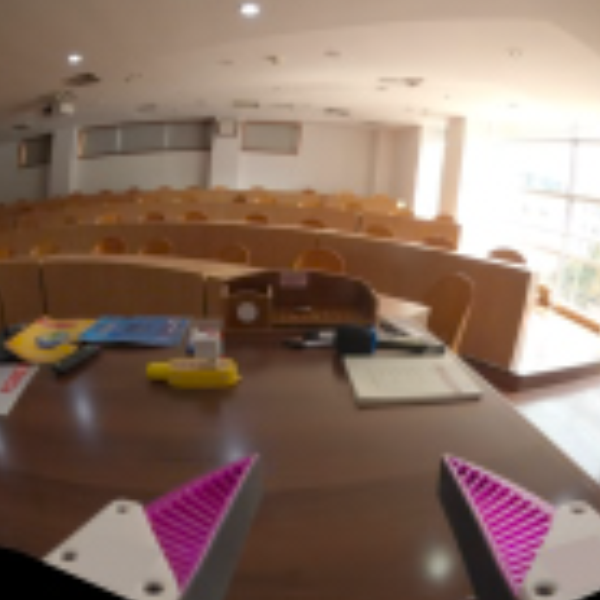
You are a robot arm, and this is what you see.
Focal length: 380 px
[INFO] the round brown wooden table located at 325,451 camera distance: 0.5 m
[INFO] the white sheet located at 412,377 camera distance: 0.7 m
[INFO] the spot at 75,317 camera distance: 2.7 m
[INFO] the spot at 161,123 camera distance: 6.5 m
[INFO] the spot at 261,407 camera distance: 0.6 m
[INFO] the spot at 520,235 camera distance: 4.8 m
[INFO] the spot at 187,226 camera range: 3.6 m
